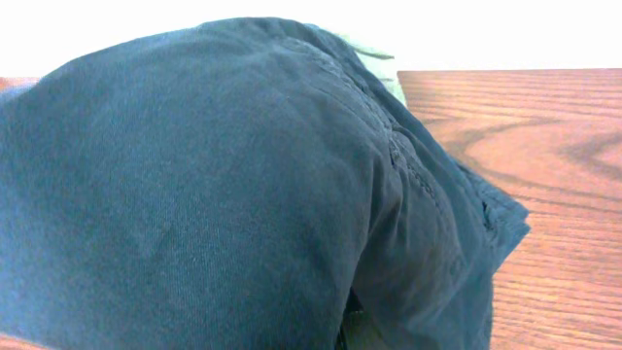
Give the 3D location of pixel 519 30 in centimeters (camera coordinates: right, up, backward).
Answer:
(18.6, 13.1, -28.2)

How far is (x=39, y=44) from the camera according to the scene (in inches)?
14.07

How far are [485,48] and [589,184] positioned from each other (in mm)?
156

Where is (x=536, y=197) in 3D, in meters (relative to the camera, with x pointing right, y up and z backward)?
(0.201, -0.020, -0.281)

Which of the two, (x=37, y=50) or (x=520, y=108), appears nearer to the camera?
(x=520, y=108)

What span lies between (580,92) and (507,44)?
0.10m

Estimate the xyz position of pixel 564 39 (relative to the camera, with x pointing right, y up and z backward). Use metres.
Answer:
(0.230, 0.125, -0.287)

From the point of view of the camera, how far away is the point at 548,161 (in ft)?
0.96

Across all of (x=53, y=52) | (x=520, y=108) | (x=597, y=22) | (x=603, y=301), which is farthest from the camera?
(x=53, y=52)

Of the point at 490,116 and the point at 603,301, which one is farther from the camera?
the point at 490,116

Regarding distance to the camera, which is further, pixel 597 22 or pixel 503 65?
pixel 503 65

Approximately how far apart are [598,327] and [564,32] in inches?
9.72

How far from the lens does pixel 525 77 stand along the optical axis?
330 mm

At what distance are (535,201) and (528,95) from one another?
0.381ft

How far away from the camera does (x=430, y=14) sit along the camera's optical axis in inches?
10.85

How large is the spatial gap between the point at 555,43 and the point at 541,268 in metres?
0.21

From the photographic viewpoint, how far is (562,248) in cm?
26.2

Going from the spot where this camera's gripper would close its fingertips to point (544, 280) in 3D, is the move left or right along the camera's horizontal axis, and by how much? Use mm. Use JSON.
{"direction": "right", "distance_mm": 189}

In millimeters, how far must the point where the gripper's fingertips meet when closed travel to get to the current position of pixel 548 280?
254

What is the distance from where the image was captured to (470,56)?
0.32 metres

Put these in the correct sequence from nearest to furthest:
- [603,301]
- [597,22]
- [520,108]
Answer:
[603,301] → [597,22] → [520,108]

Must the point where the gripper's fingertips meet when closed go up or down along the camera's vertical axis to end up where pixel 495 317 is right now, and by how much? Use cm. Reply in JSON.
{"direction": "down", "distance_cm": 7.9}

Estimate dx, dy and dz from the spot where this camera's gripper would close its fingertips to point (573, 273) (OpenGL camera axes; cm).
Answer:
(21.3, -4.6, -15.8)

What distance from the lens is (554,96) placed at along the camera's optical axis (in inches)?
12.52

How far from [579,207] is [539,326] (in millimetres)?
110

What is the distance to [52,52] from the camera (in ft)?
1.21

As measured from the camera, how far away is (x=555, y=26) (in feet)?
0.90
